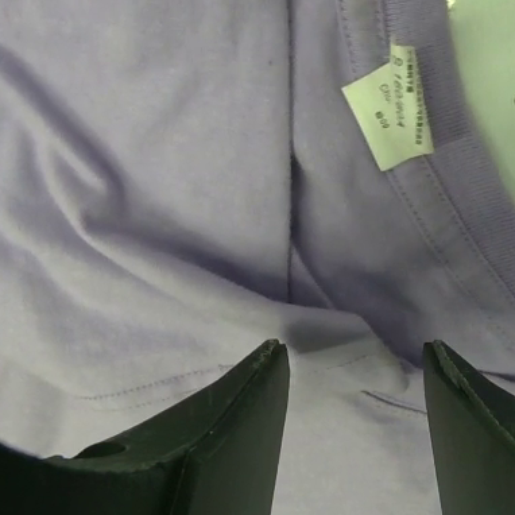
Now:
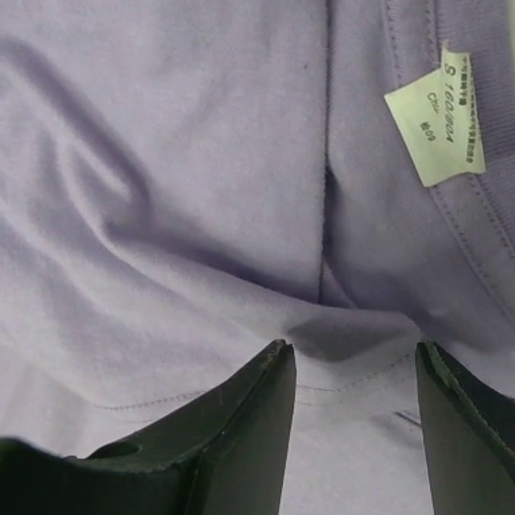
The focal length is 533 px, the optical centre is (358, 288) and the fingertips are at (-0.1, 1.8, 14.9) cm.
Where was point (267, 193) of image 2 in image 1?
[237, 182]
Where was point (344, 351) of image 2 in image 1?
[312, 333]
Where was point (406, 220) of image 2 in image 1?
[365, 201]
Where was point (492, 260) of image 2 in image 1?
[445, 236]
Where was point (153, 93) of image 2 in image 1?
[128, 91]
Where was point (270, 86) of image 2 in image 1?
[238, 82]
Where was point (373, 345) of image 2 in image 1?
[338, 326]
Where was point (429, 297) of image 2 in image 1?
[388, 273]
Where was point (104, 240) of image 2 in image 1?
[82, 233]
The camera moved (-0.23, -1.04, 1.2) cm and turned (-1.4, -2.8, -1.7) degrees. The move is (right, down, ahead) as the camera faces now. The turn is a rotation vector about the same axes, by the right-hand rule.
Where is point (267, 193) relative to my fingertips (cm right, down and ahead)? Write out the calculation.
Same point in image 1: (237, 182)
Lens distortion: small
Without the rotation = (237, 182) rotated by (1.4, 2.8, 1.7) degrees = (267, 166)
Shift in y = 166 - 193 = -27 px
Pixels from centre = 166 - 288 = -122 px
Depth = (focal length * move down - pixels from centre * move ahead) / shift = (533 * (-1.04) - (-122) * 1.2) / (-27) = (-554.32 - (-146.4)) / (-27) = -407.92 / (-27) = 15.1 cm
Right of the camera = (x - centre x) * depth / focal length = (267 - 358) * 15.1 / 533 = -2.6 cm
Down from the camera = (y - centre y) * depth / focal length = (193 - 288) * 15.1 / 533 = -2.7 cm
Offset = (right, down, depth) - fingertips = (-2.6, -2.7, 15.1) - (-0.1, 1.8, 14.9) = (-2.5, -4.5, 0.2) cm
Between the fingers? no
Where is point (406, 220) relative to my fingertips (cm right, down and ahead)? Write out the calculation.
Same point in image 1: (365, 201)
Lens distortion: small
Without the rotation = (365, 201) rotated by (1.4, 2.8, 1.7) degrees = (394, 188)
Shift in y = 188 - 220 = -32 px
Pixels from centre = 188 - 288 = -100 px
Depth = (focal length * move down - pixels from centre * move ahead) / shift = (533 * (-1.04) - (-100) * 1.2) / (-32) = (-554.32 - (-120)) / (-32) = -434.32 / (-32) = 13.6 cm
Right of the camera = (x - centre x) * depth / focal length = (406 - 358) * 13.6 / 533 = 1.2 cm
Down from the camera = (y - centre y) * depth / focal length = (220 - 288) * 13.6 / 533 = -1.7 cm
Offset = (right, down, depth) - fingertips = (1.2, -1.7, 13.6) - (-0.1, 1.8, 14.9) = (1.3, -3.5, -1.3) cm
Between the fingers? no
